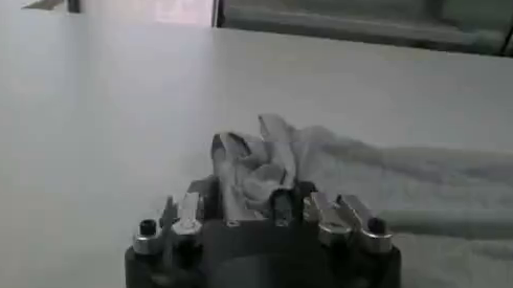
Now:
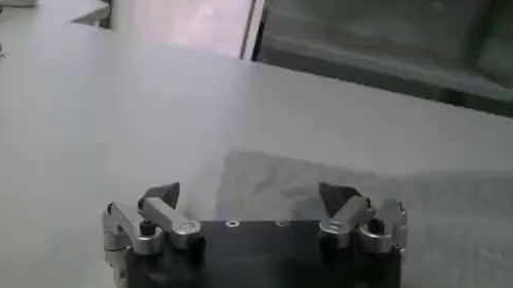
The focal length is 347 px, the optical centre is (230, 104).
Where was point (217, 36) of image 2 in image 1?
[187, 16]
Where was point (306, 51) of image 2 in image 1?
[269, 18]
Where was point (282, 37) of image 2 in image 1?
[248, 6]
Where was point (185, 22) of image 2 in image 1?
[155, 6]
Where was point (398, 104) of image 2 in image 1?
[342, 49]
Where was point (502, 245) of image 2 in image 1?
[405, 145]
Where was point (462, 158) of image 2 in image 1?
[391, 86]
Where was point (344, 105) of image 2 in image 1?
[287, 54]
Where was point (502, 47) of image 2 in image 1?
out of view
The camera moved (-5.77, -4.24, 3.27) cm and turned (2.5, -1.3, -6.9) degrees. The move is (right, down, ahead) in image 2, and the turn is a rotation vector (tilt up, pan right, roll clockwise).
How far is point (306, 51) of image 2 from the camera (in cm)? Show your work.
In image 1: (269, 18)
Lens distortion: small
Corrected for the turn = (269, 18) rotated by (-2.5, 1.3, 6.9) degrees = (286, 39)
Parallax in x = 286 - 306 = -20 px
Pixels from centre = 286 - 230 = 56 px
Depth = (focal length * move right - pixels from centre * move ahead) / parallax = (347 * (-5.77) - 56 * 3.27) / (-20) = (-2002.19 - 183.12) / (-20) = -2185.31 / (-20) = 109.3 cm
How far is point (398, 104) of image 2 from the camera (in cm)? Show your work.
In image 1: (342, 49)
Lens distortion: small
Corrected for the turn = (342, 49) rotated by (-2.5, 1.3, 6.9) degrees = (355, 78)
Parallax in x = 355 - 398 = -43 px
Pixels from centre = 355 - 230 = 125 px
Depth = (focal length * move right - pixels from centre * move ahead) / parallax = (347 * (-5.77) - 125 * 3.27) / (-43) = (-2002.19 - 408.75) / (-43) = -2410.94 / (-43) = 56.1 cm
